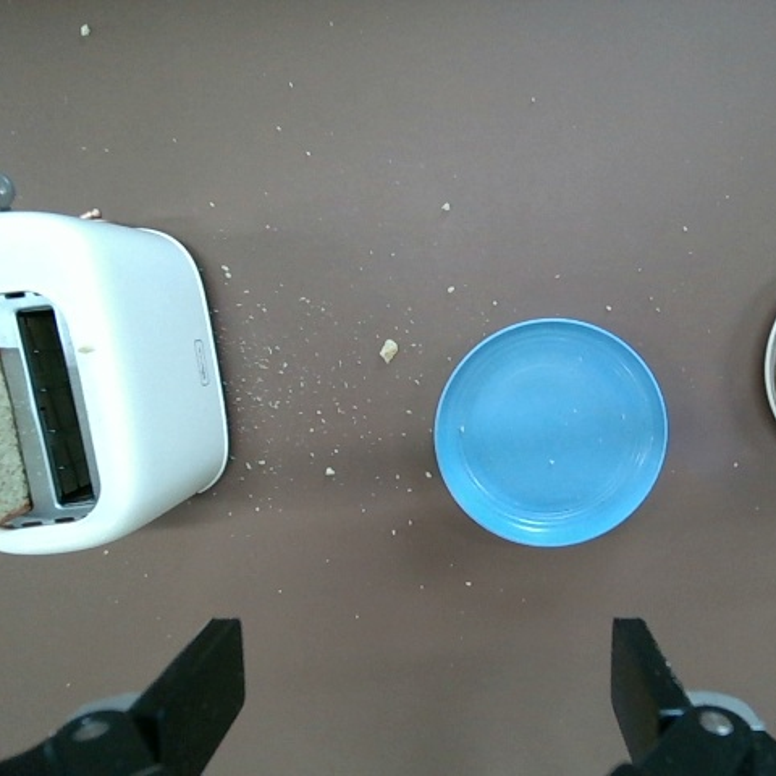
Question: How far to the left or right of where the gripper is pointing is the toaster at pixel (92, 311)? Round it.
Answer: Left: 22 cm.

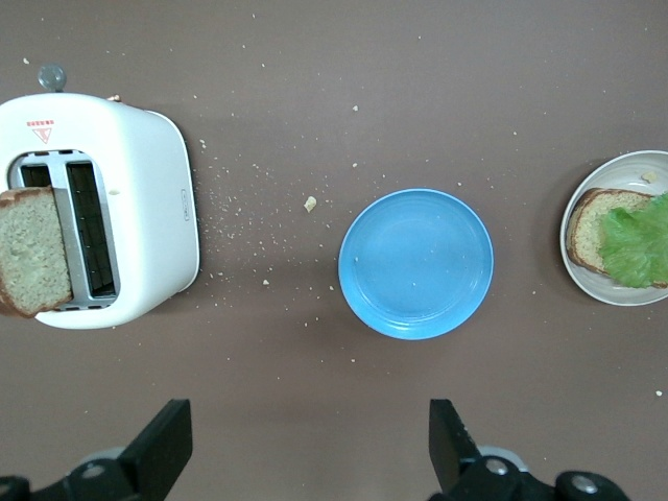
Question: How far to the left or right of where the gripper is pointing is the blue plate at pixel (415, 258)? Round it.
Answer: Right: 11 cm.

